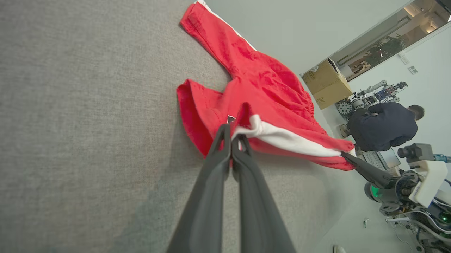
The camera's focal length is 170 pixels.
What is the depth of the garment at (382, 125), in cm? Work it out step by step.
Real size ≈ 47.9 cm
Endpoints: (377, 104), (388, 149)
Size in the image = √((388 − 377)² + (149 − 104)²) = 46 px
Distance from the camera = focal length × real size / size in the image = 170 × 47.9 / 46 = 177.0 cm
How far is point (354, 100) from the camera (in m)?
2.376
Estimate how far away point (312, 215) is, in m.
0.258
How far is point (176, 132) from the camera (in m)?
0.148
